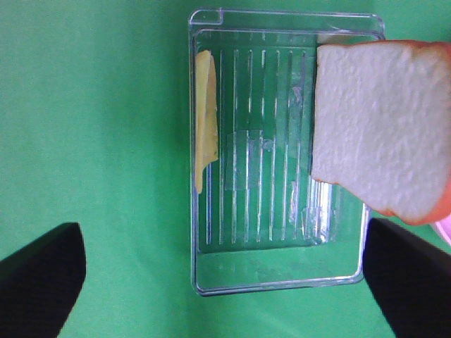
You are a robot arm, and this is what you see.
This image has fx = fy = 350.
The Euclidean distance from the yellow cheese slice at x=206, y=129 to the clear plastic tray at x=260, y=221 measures 9.8 centimetres.
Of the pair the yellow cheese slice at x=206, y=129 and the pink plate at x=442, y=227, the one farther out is the pink plate.
